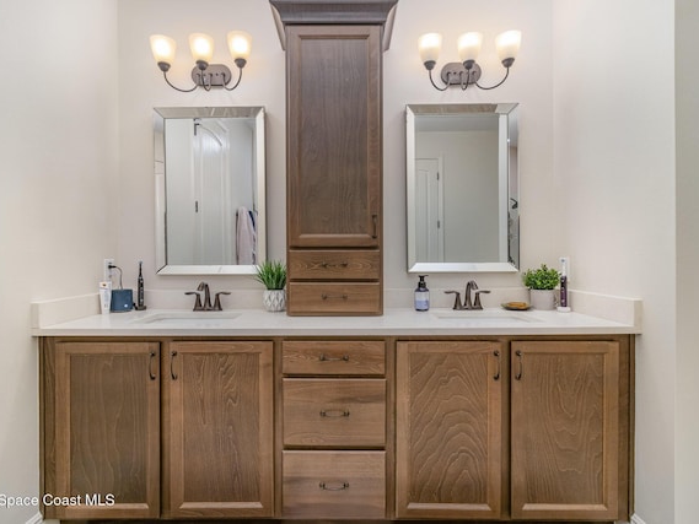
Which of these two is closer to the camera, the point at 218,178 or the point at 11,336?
the point at 11,336

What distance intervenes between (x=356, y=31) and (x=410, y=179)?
2.47ft

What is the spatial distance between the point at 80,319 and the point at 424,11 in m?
2.36

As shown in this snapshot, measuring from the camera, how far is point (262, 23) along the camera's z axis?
2017 millimetres

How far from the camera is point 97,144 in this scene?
1813mm

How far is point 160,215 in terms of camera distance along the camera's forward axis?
2.00 m

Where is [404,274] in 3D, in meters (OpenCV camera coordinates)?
(0.30, 0.07, 2.03)

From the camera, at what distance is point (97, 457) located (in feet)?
4.63

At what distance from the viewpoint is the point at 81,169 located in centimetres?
170

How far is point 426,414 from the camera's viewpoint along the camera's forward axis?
1424 millimetres

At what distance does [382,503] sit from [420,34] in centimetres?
230

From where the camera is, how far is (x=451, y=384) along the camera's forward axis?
4.68 ft

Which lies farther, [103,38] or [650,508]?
[103,38]

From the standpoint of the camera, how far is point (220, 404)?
55.7 inches

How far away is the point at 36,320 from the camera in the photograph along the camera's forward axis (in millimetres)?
1395

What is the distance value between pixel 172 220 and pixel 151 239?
165 mm

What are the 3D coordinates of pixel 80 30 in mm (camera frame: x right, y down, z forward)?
(-1270, -1094, 1682)

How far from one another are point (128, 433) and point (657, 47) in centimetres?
245

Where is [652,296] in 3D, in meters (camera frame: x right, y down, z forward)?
(1.11, 0.13, 1.37)

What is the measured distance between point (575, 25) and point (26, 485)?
10.3ft

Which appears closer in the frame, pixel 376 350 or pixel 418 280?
pixel 376 350
